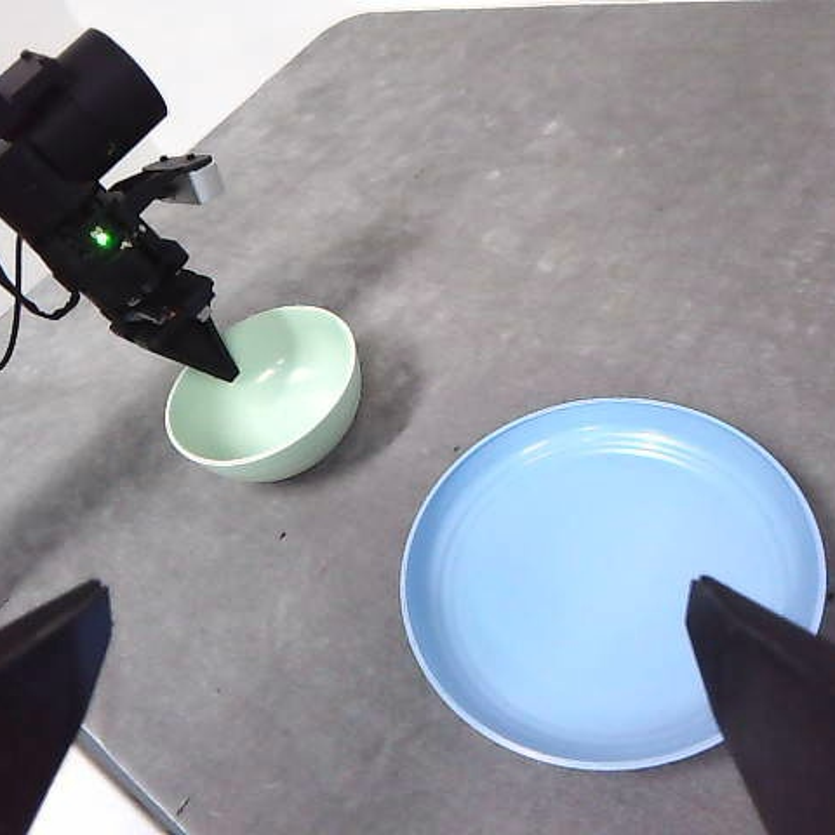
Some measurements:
Operator: whats the distance to the bowl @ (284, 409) from the gripper fingers
Give it in centimetres. Roughly is fine. Say it as you would aloud.
Robot: forty-five centimetres
Operator: Fingertips to the plate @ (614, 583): how far? Give it in centimetres. Roughly is fine. Say it as you would aloud.
Robot: thirty centimetres
